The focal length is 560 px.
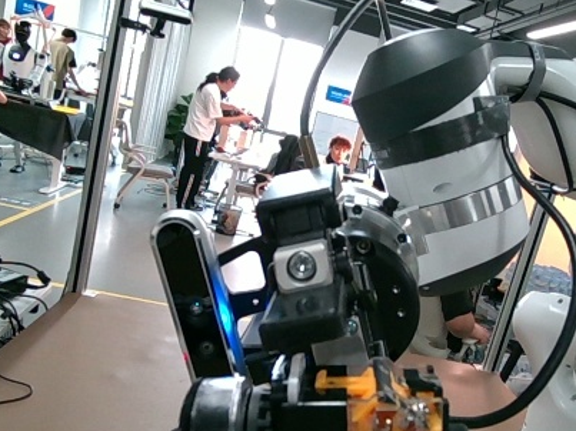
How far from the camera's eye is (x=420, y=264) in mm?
367

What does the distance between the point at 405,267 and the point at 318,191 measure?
6.8 cm

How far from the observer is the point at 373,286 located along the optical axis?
259 millimetres

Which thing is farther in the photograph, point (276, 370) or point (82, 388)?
point (82, 388)

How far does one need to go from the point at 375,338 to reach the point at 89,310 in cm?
123.3

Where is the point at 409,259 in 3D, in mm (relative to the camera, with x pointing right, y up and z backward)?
(61, -22, -275)

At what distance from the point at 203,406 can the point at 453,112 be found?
0.27 m

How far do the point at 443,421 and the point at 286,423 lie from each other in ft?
0.13

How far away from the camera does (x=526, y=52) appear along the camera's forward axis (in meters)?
0.48

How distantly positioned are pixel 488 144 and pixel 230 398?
0.898 ft

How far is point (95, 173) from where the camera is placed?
141.0 cm

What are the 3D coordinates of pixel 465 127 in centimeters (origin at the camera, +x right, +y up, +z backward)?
(11.4, 5.6, -34.7)

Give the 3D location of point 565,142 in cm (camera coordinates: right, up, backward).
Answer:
(27.3, 7.3, -52.0)

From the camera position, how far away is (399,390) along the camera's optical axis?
0.14 meters

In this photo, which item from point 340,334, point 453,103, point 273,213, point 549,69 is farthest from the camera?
point 549,69

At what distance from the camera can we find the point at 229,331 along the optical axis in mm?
246

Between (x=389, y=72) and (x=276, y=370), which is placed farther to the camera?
(x=389, y=72)

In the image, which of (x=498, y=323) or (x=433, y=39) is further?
(x=498, y=323)

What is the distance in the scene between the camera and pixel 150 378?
3.678 feet

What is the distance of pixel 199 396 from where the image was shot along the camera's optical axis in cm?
14.1

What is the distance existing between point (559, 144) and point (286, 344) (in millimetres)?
431

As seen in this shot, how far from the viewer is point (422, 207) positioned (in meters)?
0.36

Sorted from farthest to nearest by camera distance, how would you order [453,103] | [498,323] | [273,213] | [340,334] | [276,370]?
[498,323], [453,103], [273,213], [340,334], [276,370]
